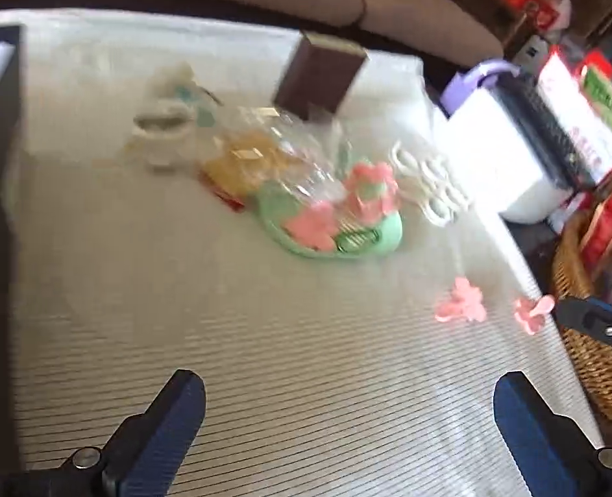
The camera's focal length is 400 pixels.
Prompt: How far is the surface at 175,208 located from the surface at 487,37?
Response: 1339 millimeters

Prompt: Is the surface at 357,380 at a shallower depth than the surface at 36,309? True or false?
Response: False

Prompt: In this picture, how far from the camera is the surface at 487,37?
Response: 1167 millimeters

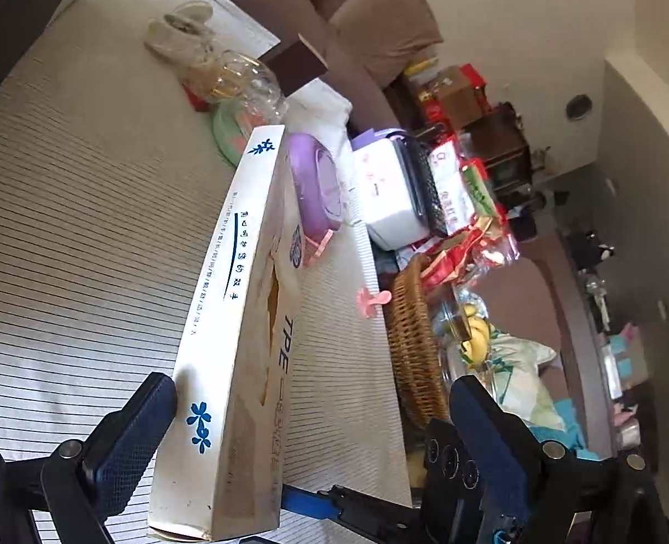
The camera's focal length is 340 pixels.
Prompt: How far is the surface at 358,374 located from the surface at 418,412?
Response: 141 millimeters

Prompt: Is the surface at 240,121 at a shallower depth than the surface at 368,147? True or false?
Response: True

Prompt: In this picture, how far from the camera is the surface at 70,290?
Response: 140 millimeters

